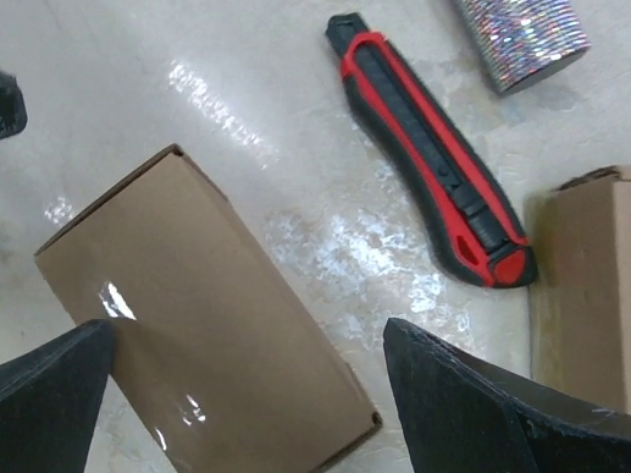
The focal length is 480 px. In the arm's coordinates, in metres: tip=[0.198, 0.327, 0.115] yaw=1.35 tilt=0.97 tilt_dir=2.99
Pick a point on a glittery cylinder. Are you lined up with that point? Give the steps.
Glittery cylinder: pixel (518, 14)
Going straight down, the gripper lands at: (245, 330)
Error right in the picture ≈ 0.115 m
Error up in the picture ≈ 0.136 m
Picture right, in the arm's axes = (cos(yaw), sin(yaw)) = (cos(1.35), sin(1.35)) = (0.219, 0.976)
Picture up, in the arm's axes = (-sin(yaw), cos(yaw)) = (-0.976, 0.219)
Move = error right × picture right + error up × picture up = 0.115 × (0.219, 0.976) + 0.136 × (-0.976, 0.219) = (-0.108, 0.142) m
Target = tip + move = (0.198, 0.327) + (-0.108, 0.142) = (0.090, 0.469) m
Length of the move = √((-0.108)² + 0.142²) = 0.178 m
Lined up (within 0.02 m)? 0.178 ≥ 0.02, so no
